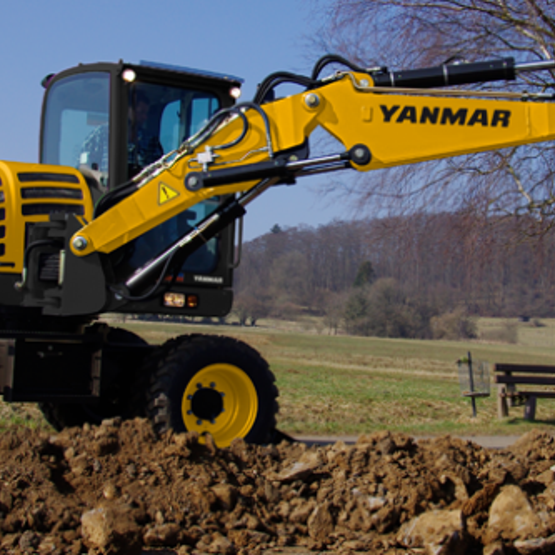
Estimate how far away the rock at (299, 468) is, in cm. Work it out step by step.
Endpoints: (273, 480), (317, 451)
True span ≈ 39.7 cm
Apparent span = √((317 - 273)² + (480 - 451)²) = 53 px
Focal length ≈ 820 px
Distance from the camera = focal length × true span / apparent span = 820 × 39.7 / 53 = 614.2 cm
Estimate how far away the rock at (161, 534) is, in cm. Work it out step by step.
Endpoints: (143, 535), (179, 534)
True span ≈ 22.4 cm
Apparent span = √((179 - 143)² + (535 - 534)²) = 36 px
Distance from the camera = focal length × true span / apparent span = 820 × 22.4 / 36 = 510.2 cm
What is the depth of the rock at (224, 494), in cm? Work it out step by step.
Endpoints: (211, 490), (237, 490)
True span ≈ 17.6 cm
Apparent span = 237 - 211 = 26 px
Distance from the camera = focal length × true span / apparent span = 820 × 17.6 / 26 = 555.1 cm
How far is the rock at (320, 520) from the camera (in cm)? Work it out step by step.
Endpoints: (319, 504), (320, 542)
True span ≈ 26.6 cm
Apparent span = √((320 - 319)² + (542 - 504)²) = 38 px
Distance from the camera = focal length × true span / apparent span = 820 × 26.6 / 38 = 574.0 cm
